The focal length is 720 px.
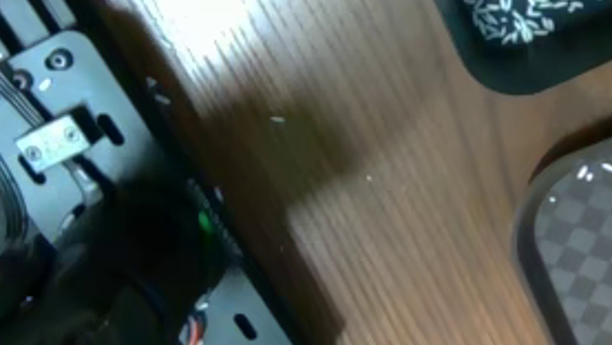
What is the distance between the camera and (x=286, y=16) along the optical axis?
1.065ft

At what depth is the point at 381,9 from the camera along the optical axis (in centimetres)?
31.7

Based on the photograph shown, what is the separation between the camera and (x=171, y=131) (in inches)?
13.58

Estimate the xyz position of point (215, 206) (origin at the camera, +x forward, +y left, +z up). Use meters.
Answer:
(0.347, 0.039, -0.015)

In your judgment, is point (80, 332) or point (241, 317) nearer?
point (80, 332)

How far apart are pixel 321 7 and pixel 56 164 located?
13.0 centimetres

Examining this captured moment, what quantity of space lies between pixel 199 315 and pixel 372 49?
0.490 ft

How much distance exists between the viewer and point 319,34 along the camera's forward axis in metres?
0.325

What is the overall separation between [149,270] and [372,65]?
12.9 cm

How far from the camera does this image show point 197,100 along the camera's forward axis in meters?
0.347

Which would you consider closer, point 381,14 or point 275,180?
point 381,14

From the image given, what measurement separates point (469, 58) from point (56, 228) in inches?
7.20

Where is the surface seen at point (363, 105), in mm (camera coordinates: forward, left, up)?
(336, -28, 32)

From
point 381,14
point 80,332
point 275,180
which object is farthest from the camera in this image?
point 275,180

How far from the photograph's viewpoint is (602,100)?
0.317 m

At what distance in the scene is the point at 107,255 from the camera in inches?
11.87

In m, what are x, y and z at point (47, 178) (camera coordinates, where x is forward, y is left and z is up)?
(0.335, 0.107, -0.001)

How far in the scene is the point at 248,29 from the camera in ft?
1.081

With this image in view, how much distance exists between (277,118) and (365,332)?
125 millimetres

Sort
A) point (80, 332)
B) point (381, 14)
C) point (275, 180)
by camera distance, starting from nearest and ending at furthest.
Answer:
point (80, 332) < point (381, 14) < point (275, 180)

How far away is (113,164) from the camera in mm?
331

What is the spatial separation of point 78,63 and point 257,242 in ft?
0.395
